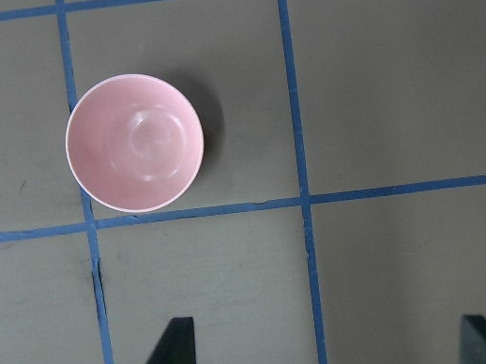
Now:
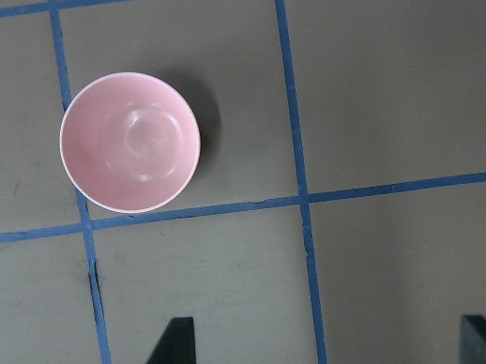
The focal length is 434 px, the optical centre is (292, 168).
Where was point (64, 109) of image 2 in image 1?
[70, 110]
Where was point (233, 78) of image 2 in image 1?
[236, 80]
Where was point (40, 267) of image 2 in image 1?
[44, 266]
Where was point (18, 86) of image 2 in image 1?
[25, 87]
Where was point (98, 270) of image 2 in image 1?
[101, 269]
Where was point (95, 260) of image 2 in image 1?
[98, 259]
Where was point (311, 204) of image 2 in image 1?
[312, 206]
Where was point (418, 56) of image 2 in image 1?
[419, 60]
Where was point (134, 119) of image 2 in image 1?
[139, 120]
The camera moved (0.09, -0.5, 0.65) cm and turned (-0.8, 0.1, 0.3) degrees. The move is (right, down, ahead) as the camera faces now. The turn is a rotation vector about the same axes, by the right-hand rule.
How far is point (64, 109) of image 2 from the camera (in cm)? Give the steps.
Same point in image 1: (70, 110)
Lens distortion: small
With the camera's turn undone = (70, 110) rotated by (0.8, -0.1, -0.3) degrees = (68, 105)
Parallax in x = 68 − 64 = 4 px, too small to triangulate
Depth by eye ≈ 46.7 cm
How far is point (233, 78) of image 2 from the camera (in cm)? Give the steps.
Same point in image 1: (236, 80)
Lens distortion: small
With the camera's turn undone = (236, 80) rotated by (0.8, -0.1, -0.3) degrees = (235, 74)
Parallax in y = 74 − 78 = -4 px, too small to triangulate
Depth by eye ≈ 46.5 cm
